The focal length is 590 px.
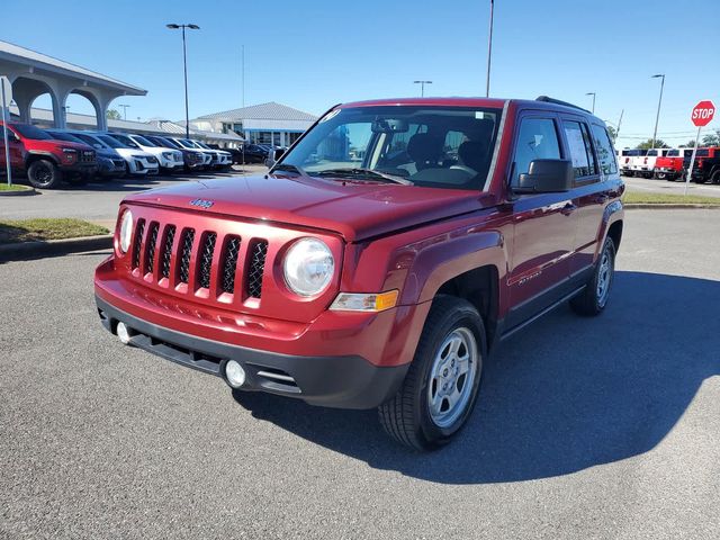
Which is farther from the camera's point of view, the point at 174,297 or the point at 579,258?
the point at 579,258

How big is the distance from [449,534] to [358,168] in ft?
7.47

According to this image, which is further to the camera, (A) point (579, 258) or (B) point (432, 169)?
(A) point (579, 258)

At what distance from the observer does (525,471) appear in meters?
2.98

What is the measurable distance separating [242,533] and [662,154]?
42047mm

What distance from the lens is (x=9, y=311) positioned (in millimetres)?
5023

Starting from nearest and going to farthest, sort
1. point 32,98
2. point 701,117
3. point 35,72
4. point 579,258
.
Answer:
point 579,258, point 701,117, point 35,72, point 32,98

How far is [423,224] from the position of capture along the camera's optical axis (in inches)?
113

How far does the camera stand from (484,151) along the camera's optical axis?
3686mm

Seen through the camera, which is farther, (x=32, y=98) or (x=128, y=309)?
(x=32, y=98)

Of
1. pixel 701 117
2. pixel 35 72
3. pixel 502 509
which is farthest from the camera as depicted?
pixel 35 72

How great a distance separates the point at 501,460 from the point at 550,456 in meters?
0.29

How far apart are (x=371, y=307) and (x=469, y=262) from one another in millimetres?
784

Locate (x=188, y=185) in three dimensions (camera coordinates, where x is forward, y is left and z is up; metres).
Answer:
(3.55, 1.04, 0.52)

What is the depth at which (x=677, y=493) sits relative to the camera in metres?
2.83

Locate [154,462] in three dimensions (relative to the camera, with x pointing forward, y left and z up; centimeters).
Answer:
(290, 102, -96)

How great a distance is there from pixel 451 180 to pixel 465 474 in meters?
1.70

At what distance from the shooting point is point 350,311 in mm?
2527

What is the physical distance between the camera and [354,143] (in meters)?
4.16

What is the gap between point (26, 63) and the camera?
81.9 ft

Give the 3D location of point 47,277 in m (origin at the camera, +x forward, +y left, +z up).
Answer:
(6.26, 3.34, -0.08)

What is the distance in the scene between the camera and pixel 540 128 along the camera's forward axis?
4184 millimetres

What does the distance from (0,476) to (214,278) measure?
1.34 metres
